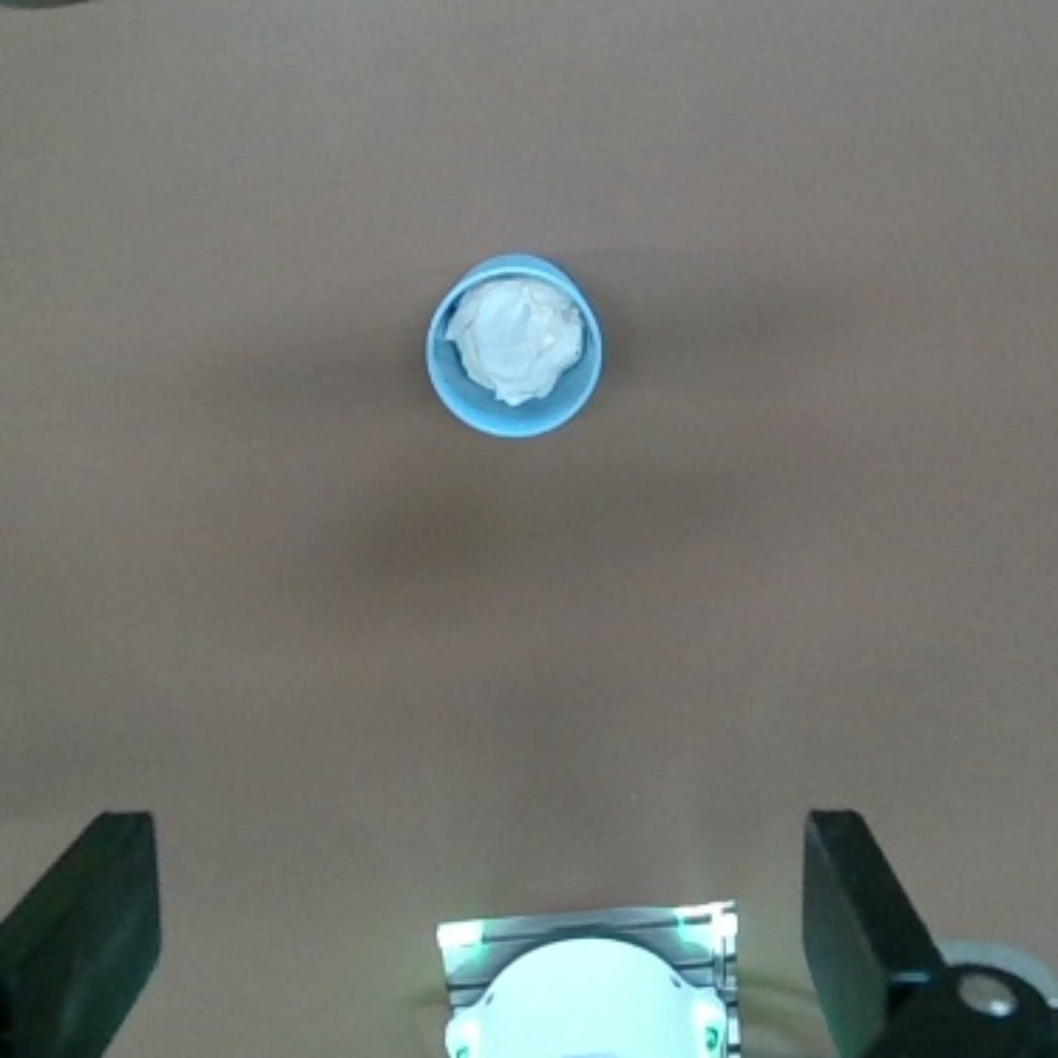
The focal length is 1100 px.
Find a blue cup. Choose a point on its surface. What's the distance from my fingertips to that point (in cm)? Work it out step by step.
Where the fingertips would meet: pixel (484, 836), depth ≈ 16.4 cm
Blue cup: pixel (540, 415), depth ≈ 52.6 cm
Ahead = object depth - fingertip depth = 52.6 - 16.4 = 36.2 cm
Right of the fingertips ≈ 0.4 cm
Down from the fingertips ≈ -6.5 cm
Distance = √(ahead² + right² + down²) = √(36.2² + 0.4² + (-6.5)²) = 36.8 cm
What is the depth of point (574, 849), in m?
0.70
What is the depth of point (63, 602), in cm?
63.9
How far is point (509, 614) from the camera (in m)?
0.65
